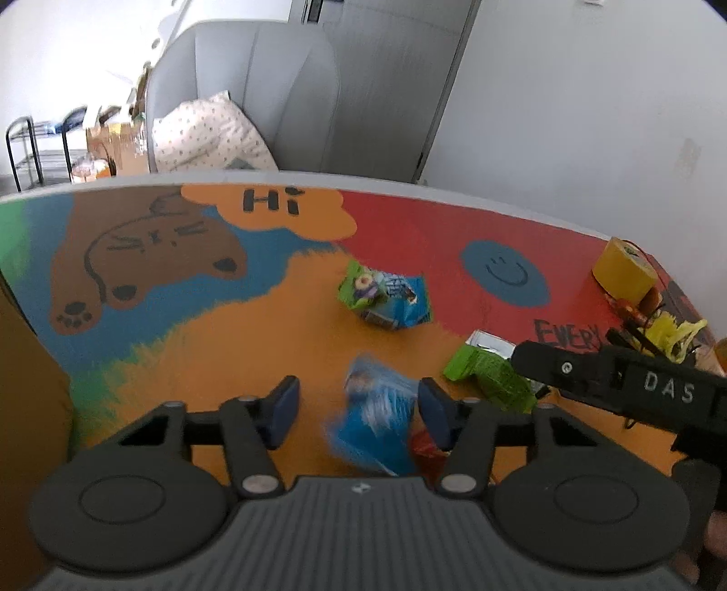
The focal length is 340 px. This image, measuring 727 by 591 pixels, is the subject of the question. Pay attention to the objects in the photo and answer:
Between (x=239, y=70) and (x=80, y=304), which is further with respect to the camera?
(x=239, y=70)

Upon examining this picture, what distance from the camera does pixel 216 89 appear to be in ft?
2.156

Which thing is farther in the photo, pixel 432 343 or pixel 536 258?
pixel 536 258

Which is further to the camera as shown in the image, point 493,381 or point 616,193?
point 616,193

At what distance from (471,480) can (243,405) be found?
72mm

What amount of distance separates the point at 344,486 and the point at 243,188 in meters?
0.296

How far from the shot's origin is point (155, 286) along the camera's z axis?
0.195 metres

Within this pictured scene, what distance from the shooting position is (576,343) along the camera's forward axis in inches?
9.75

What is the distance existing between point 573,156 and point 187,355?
1083 mm

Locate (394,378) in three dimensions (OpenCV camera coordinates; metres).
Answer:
(0.015, 0.033, 0.150)

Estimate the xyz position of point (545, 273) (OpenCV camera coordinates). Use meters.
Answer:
(0.192, -0.032, 0.312)

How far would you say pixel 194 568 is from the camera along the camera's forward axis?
35 millimetres

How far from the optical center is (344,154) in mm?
1759

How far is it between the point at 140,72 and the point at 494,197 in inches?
67.24

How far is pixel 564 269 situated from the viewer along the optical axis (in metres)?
0.329

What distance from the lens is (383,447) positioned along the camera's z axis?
0.423ft

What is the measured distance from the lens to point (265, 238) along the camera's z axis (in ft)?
0.819

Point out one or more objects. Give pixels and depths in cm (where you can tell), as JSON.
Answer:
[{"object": "red bar", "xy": [425, 450], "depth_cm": 14.9}, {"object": "cardboard box", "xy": [27, 409]}, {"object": "blue snack packet", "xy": [377, 418], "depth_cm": 13.3}]
